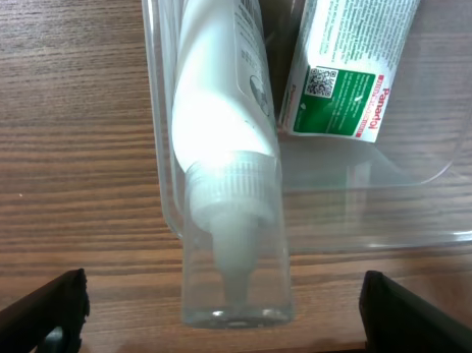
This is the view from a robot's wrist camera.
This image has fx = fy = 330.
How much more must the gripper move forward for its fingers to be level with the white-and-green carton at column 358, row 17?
To be level with the white-and-green carton at column 358, row 17, the gripper must still advance 0.090 m.
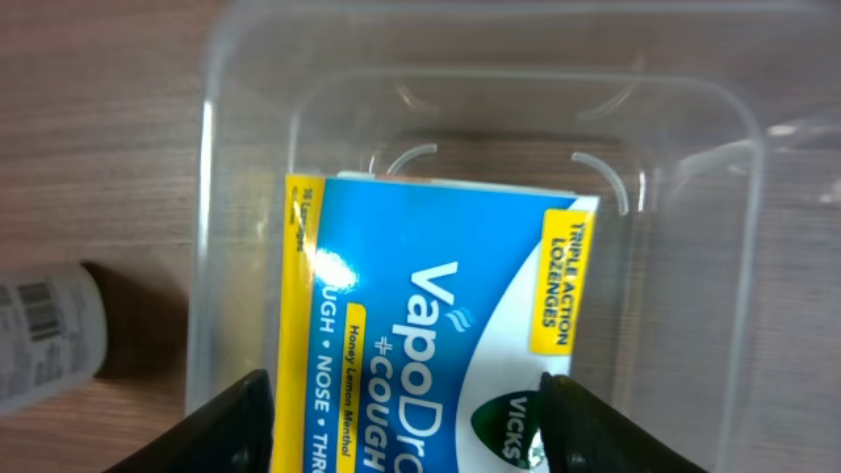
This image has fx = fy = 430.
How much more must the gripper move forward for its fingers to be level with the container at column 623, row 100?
To be level with the container at column 623, row 100, the gripper must still advance 0.105 m.
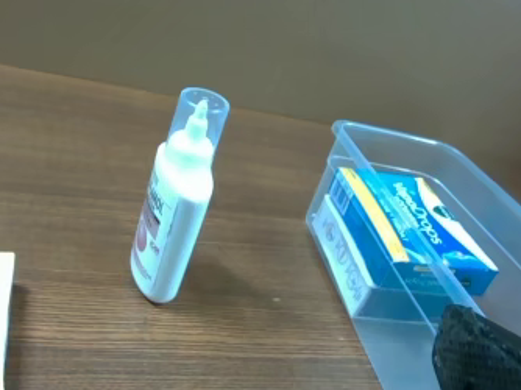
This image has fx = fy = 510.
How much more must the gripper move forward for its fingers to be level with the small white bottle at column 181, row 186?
To be level with the small white bottle at column 181, row 186, the gripper must still advance 0.179 m.
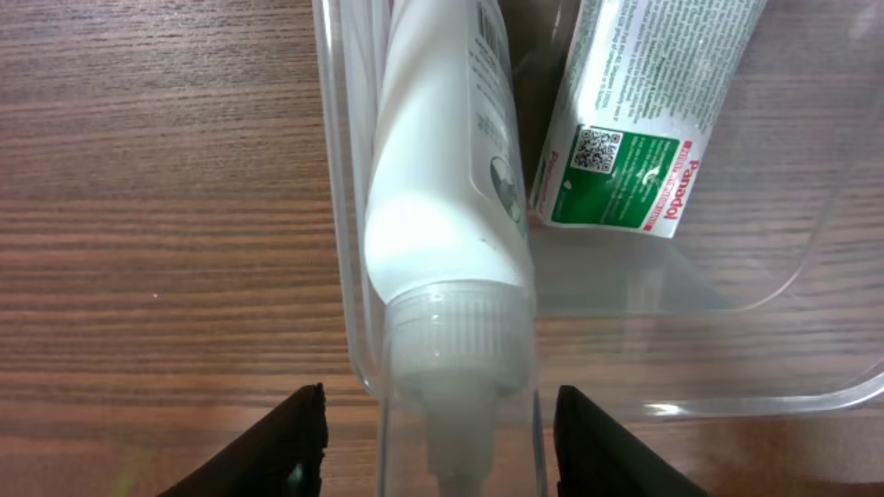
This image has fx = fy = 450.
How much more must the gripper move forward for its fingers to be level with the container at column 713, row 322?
To be level with the container at column 713, row 322, the gripper must still advance 0.109 m.
